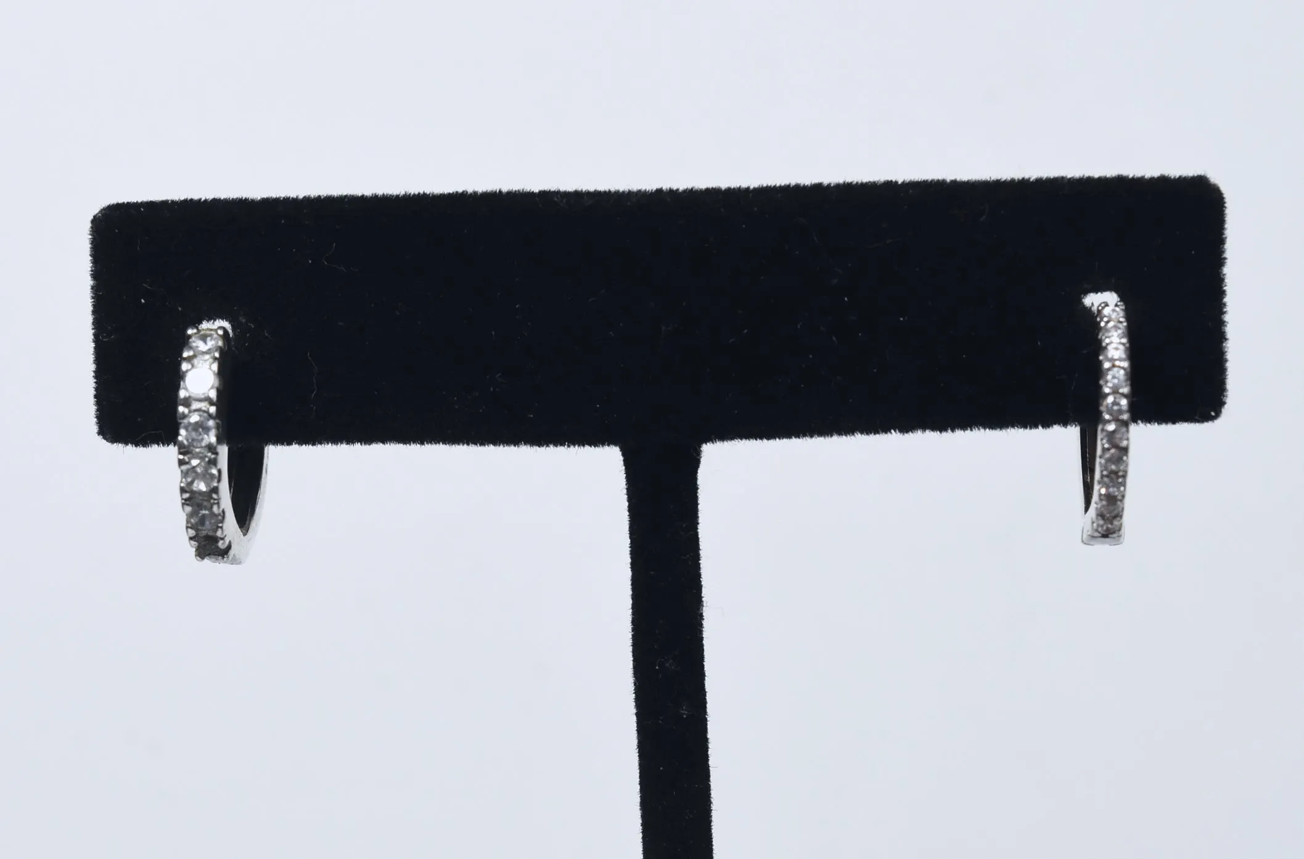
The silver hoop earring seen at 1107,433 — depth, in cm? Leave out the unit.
12.1

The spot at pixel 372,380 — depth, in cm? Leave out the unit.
12.2

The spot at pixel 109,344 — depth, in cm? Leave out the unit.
12.2

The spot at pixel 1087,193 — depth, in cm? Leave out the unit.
12.1

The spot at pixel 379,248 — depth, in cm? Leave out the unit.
12.1

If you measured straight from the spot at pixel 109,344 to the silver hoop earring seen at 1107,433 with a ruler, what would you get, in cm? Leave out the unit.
5.9

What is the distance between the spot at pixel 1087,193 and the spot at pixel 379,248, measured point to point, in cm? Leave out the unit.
4.2

